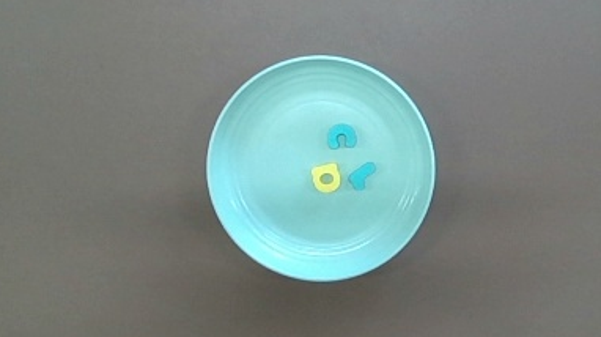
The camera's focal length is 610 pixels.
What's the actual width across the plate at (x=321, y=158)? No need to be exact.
8 in
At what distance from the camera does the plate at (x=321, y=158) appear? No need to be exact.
22 in
